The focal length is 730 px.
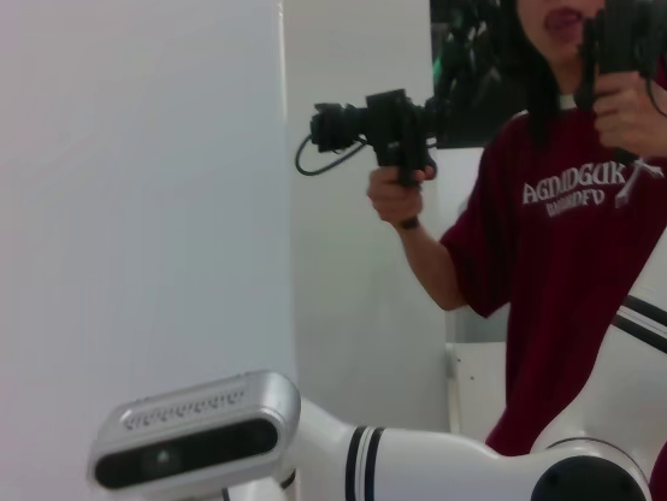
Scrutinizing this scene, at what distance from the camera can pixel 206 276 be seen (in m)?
0.811

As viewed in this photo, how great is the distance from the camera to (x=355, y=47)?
2034mm

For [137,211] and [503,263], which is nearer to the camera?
[137,211]

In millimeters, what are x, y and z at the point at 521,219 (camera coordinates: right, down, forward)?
(281, -46, 1105)

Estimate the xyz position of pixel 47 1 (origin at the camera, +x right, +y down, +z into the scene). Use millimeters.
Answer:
(-323, -281, 840)

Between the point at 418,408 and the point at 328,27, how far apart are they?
3.478 ft

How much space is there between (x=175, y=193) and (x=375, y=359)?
1.179 m

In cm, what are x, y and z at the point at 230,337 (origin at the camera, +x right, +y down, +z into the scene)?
(-11.3, 9.6, 80.2)

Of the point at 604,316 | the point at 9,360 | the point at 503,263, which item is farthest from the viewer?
the point at 503,263

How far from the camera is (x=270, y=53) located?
86.1 cm

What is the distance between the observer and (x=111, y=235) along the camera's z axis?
808 millimetres

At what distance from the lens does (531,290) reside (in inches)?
42.48

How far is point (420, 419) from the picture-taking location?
191.0cm

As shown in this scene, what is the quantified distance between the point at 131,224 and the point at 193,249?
73 mm

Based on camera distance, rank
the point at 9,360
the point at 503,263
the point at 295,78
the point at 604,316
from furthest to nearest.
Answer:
the point at 295,78 > the point at 503,263 > the point at 604,316 > the point at 9,360

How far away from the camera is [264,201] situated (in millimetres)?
832

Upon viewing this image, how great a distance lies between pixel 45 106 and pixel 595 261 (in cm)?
70.5

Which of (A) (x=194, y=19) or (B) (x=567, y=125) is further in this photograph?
(B) (x=567, y=125)

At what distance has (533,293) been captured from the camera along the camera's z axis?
107.3cm

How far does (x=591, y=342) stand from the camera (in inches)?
38.66

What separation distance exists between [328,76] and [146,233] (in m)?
1.297

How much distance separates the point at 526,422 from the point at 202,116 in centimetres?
61.3

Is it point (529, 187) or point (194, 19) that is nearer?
point (194, 19)
